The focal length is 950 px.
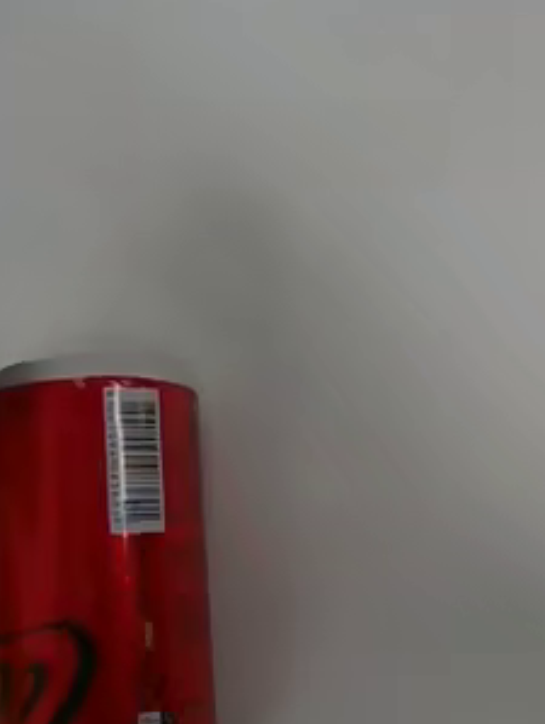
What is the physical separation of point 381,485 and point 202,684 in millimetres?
67

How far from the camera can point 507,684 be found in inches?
8.62

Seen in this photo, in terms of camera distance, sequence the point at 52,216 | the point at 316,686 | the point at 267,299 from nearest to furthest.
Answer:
the point at 316,686, the point at 267,299, the point at 52,216

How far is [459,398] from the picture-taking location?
0.236m

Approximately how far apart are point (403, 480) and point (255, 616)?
51 mm

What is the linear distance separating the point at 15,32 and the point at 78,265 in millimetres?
74

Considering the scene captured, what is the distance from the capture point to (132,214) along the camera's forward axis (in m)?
0.267

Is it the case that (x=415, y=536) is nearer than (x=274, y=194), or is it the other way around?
(x=415, y=536)

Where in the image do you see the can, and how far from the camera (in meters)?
(100,604), 0.195 meters

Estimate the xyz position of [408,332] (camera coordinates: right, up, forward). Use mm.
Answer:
(34, 7, 242)

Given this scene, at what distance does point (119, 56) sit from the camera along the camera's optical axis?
0.278 metres

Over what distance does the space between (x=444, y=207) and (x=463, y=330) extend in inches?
1.26

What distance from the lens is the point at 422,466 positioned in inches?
9.23

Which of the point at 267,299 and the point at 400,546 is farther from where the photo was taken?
the point at 267,299

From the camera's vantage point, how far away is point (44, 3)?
0.287 metres

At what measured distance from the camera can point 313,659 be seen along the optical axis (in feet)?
0.757

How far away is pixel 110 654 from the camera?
193 mm

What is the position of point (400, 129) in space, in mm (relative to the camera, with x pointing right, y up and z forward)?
(33, 58, 254)
